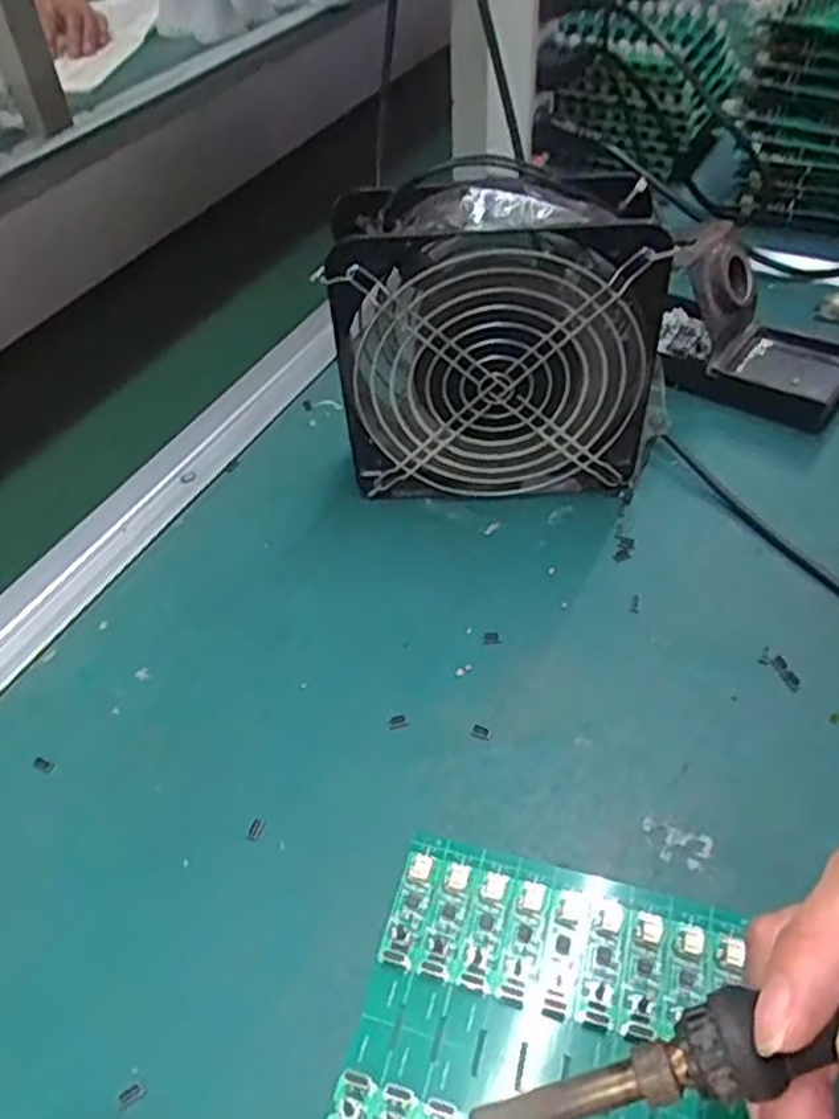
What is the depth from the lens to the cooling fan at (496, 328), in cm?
40.9
